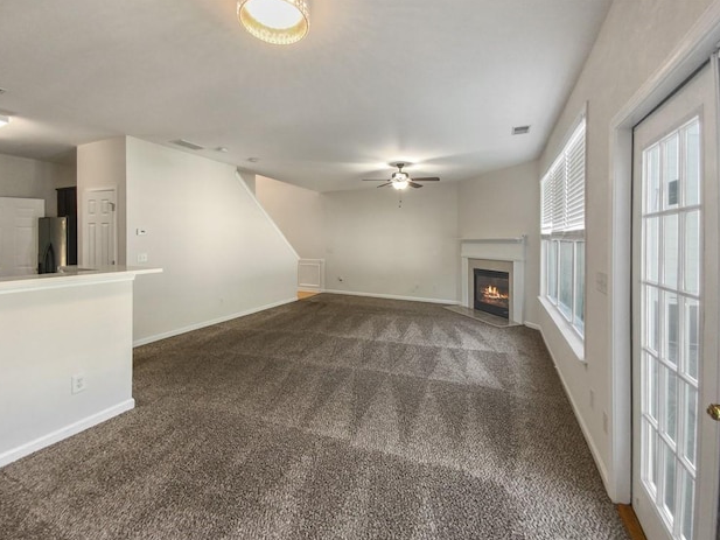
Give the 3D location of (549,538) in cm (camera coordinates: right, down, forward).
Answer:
(84, 120, 143)

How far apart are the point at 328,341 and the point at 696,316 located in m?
3.75

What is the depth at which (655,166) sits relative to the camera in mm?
1437

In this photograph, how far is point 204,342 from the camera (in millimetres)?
4299

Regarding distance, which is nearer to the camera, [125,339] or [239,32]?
[239,32]

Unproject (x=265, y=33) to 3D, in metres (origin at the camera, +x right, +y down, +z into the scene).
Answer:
(-0.50, -1.25, 1.72)

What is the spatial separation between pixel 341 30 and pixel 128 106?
93.6 inches

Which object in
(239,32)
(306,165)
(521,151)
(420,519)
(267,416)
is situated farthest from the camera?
(306,165)

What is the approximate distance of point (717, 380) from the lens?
977 mm

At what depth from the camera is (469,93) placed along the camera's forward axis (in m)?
2.80

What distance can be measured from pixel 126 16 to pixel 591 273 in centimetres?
324

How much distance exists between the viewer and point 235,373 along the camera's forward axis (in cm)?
327

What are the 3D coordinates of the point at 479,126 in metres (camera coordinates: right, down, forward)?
(1.31, -1.58, 3.57)

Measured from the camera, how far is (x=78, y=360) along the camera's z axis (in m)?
2.26

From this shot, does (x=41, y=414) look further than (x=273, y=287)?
No

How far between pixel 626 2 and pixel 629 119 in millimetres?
602

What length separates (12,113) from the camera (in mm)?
3271

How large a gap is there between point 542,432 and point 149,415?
290 cm

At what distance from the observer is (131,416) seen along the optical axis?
2434 mm

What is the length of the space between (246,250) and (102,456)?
434cm

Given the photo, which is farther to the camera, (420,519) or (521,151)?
(521,151)

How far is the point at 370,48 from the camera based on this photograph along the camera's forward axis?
2.17 metres

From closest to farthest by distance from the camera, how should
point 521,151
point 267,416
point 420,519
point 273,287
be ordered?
point 420,519
point 267,416
point 521,151
point 273,287
